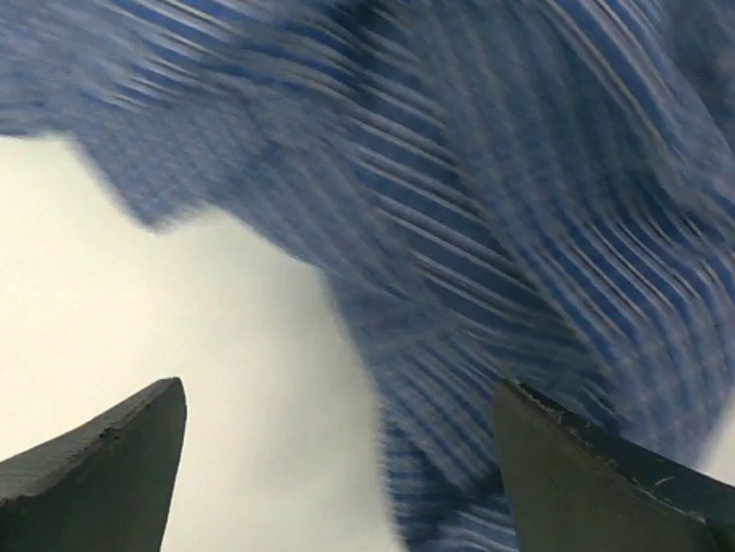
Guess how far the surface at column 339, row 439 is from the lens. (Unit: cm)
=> 22.3 centimetres.
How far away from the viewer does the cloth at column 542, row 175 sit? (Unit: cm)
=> 19.7 centimetres.
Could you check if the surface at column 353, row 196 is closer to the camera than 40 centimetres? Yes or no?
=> Yes.
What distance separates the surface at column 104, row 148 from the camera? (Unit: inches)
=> 8.3 inches.
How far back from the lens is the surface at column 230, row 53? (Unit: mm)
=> 197 millimetres.
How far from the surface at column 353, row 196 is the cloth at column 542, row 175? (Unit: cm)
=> 5.8 centimetres.
